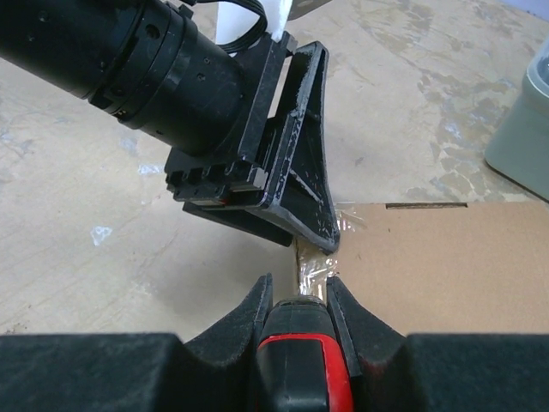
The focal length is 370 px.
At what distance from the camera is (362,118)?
371 millimetres

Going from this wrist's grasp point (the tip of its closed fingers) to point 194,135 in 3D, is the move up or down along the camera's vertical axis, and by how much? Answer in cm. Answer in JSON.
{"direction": "up", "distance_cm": 6.2}

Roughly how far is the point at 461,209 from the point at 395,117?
6.06 inches

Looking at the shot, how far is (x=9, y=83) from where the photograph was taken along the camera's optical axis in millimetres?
396

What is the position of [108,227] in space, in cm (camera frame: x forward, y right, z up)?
(32.0, -13.6, -1.8)

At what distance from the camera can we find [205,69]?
16.9 centimetres

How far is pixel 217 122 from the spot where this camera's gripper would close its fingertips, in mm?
83

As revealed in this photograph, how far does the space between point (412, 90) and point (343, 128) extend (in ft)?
0.310

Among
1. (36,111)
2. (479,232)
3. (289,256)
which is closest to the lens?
(479,232)

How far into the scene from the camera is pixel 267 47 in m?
0.186

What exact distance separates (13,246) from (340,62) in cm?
35.3

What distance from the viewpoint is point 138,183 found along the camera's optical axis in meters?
0.339

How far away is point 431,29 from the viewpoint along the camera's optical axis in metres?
0.434

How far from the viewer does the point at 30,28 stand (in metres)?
0.138

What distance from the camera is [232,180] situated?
17.7 cm

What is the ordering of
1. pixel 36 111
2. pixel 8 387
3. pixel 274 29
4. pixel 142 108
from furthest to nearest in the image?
pixel 36 111 → pixel 274 29 → pixel 142 108 → pixel 8 387

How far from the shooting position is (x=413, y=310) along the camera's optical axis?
21.8cm

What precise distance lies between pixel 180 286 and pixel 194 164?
0.132 metres

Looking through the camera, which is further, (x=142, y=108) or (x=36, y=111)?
(x=36, y=111)

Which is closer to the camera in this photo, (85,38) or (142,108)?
(85,38)

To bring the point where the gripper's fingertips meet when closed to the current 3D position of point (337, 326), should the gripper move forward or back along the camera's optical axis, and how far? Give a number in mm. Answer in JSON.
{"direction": "back", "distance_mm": 56}

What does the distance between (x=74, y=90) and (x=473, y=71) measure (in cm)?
40.3

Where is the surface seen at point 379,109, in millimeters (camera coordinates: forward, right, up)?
(376, 108, 99)

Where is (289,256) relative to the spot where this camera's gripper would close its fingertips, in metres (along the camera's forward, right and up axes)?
(0.157, 0.002, -0.013)

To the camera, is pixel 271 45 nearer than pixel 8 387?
No

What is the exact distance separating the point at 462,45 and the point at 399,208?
29.0 centimetres

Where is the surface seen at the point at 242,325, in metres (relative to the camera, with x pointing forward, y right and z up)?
(0.092, -0.008, -0.029)
